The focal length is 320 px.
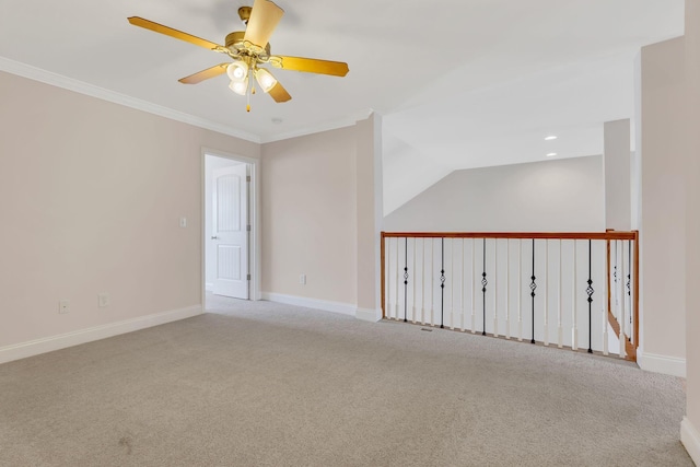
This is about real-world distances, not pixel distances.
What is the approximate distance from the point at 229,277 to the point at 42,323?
2396mm

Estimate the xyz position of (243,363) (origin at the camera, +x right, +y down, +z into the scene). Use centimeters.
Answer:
(-84, 103, 254)

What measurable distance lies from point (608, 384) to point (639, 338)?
630 millimetres

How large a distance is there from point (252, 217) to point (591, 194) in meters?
6.23

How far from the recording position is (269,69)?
9.05ft

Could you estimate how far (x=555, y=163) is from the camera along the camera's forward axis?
21.1 ft

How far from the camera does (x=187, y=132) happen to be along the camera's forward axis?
3.88m

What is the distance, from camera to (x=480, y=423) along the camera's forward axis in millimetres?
1738

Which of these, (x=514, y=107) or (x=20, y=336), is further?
(x=514, y=107)

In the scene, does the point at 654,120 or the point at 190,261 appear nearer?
the point at 654,120

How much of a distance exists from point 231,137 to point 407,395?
388 centimetres

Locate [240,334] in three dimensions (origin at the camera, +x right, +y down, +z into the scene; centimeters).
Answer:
(-111, 102, 326)

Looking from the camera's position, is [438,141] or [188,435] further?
[438,141]

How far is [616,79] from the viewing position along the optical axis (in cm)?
295

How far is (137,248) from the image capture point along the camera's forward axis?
3.43m

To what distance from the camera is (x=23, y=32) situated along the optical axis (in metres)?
2.21

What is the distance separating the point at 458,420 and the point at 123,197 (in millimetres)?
3583

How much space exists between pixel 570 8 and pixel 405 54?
1068 mm

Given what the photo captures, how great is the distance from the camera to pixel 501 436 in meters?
1.63

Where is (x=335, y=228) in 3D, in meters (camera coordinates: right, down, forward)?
(-0.19, -0.07, 4.13)

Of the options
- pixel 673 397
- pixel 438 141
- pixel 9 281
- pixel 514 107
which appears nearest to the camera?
pixel 673 397

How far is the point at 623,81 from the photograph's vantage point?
2996 mm

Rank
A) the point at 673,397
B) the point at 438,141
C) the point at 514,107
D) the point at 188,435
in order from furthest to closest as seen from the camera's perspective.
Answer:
the point at 438,141 > the point at 514,107 > the point at 673,397 > the point at 188,435
